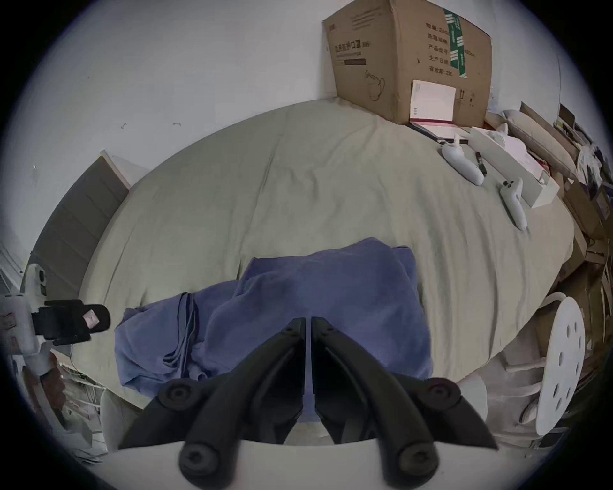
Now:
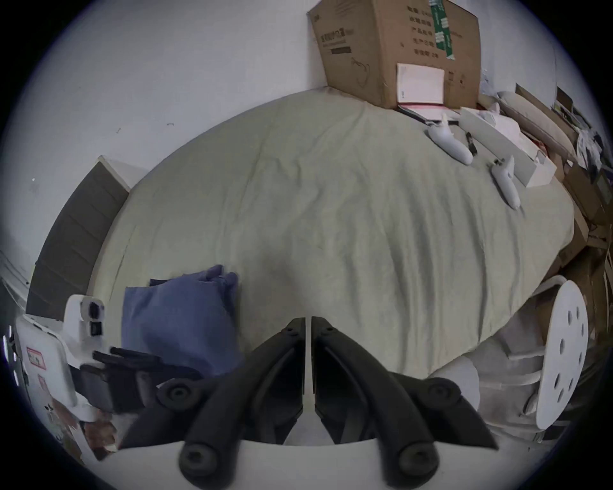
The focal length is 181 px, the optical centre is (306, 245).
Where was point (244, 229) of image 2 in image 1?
[257, 240]
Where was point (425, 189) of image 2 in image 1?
[441, 209]
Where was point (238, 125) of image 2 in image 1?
[247, 130]
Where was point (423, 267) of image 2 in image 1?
[441, 287]
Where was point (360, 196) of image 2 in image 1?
[379, 214]
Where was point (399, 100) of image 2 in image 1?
[412, 116]
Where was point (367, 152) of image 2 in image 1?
[382, 168]
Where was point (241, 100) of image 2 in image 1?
[250, 106]
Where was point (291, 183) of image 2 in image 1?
[307, 194]
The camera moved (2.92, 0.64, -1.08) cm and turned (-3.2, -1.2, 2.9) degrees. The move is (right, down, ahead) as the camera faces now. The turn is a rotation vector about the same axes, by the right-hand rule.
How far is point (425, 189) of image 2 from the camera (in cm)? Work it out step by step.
Match in image 1: (441, 209)
Lens distortion: too large to triangulate
Depth ≈ 23.6 cm
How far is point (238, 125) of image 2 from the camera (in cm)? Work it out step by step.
Match in image 1: (247, 130)
Lens distortion: too large to triangulate
Depth ≈ 62.6 cm
